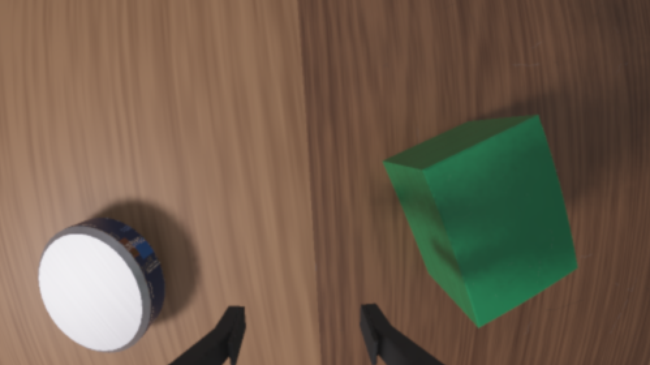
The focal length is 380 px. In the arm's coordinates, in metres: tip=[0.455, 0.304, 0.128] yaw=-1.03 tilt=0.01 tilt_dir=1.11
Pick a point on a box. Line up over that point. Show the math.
Box: pixel (486, 213)
Where the gripper would land: (302, 252)
Error right in the image ≈ 0.078 m
Error up in the image ≈ 0.038 m
Image right, in the arm's axes = (cos(yaw), sin(yaw)) = (cos(-1.03), sin(-1.03)) = (0.515, -0.857)
Image up, in the arm's axes = (-sin(yaw), cos(yaw)) = (0.857, 0.515)
Move = error right × image right + error up × image up = 0.078 × (0.515, -0.857) + 0.038 × (0.857, 0.515) = (0.073, -0.047) m
Target = tip + move = (0.455, 0.304) + (0.073, -0.047) = (0.528, 0.257) m
Length of the move = √(0.073² + (-0.047)²) = 0.087 m
Lined up before moving (within 0.02 m)? 0.087 ≥ 0.02, so no
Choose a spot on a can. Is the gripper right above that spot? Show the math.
Can: pixel (102, 283)
Where the gripper would land: (302, 252)
Error right in the image ≈ -0.120 m
Error up in the image ≈ -0.009 m
Image right, in the arm's axes = (cos(yaw), sin(yaw)) = (cos(-1.03), sin(-1.03)) = (0.515, -0.857)
Image up, in the arm's axes = (-sin(yaw), cos(yaw)) = (0.857, 0.515)
Move = error right × image right + error up × image up = -0.120 × (0.515, -0.857) + (-0.009) × (0.857, 0.515) = (-0.070, 0.098) m
Target = tip + move = (0.455, 0.304) + (-0.070, 0.098) = (0.385, 0.402) m
Length of the move = √((-0.070)² + 0.098²) = 0.120 m
Lined up (within 0.02 m)? 0.120 ≥ 0.02, so no
